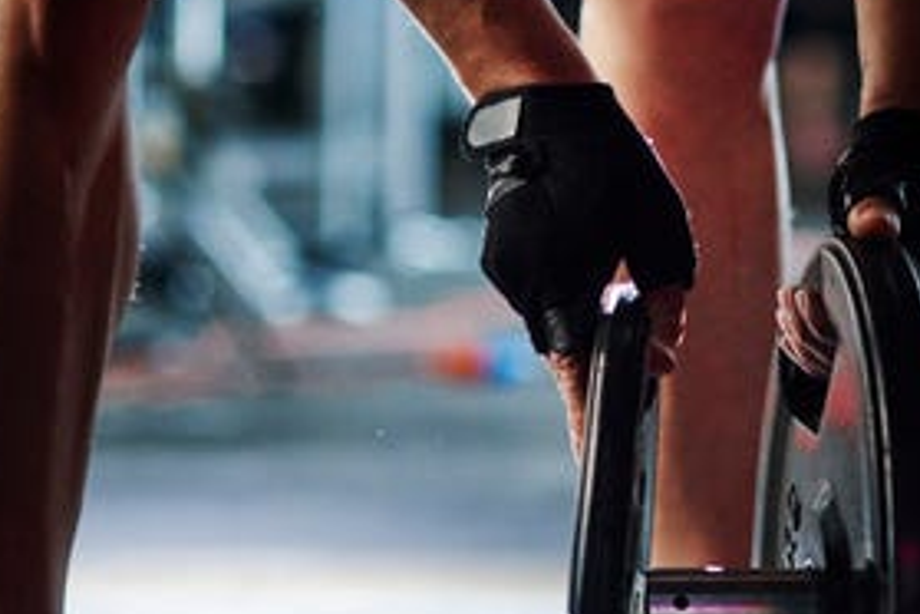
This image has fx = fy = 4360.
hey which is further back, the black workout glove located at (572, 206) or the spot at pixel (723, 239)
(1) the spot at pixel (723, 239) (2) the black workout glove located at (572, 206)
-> 1
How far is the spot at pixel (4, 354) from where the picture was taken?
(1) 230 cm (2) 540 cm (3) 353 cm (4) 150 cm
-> 1
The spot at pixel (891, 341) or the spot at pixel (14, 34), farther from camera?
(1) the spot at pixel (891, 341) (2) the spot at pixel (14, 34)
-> 2
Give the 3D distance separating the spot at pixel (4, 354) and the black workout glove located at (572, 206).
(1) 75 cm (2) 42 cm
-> 2
